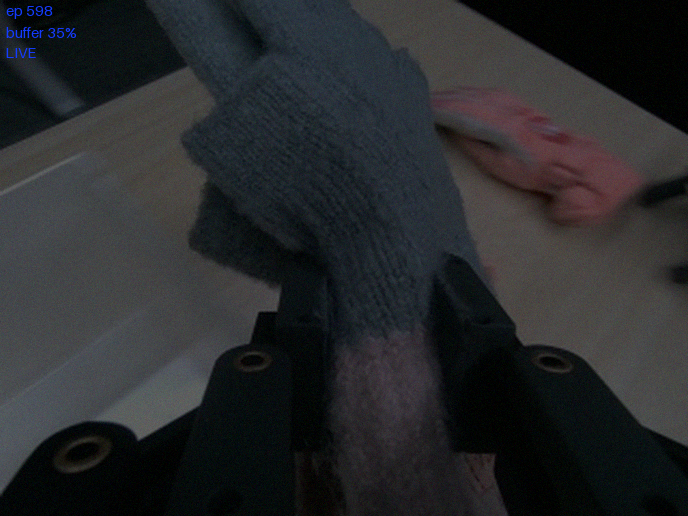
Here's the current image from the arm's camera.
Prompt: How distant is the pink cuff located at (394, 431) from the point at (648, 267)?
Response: 426 millimetres

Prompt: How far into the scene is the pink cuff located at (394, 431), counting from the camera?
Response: 81 millimetres

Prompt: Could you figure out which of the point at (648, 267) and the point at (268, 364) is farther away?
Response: the point at (648, 267)

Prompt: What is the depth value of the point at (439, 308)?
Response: 90 millimetres

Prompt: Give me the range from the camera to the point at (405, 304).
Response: 89 millimetres

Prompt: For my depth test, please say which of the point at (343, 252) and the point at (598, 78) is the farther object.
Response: the point at (598, 78)

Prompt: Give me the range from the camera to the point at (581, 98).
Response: 537 millimetres

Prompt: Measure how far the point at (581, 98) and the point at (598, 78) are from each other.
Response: 176 millimetres

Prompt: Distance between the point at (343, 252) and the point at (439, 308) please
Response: 22 millimetres

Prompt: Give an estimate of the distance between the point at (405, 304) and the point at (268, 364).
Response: 30 millimetres

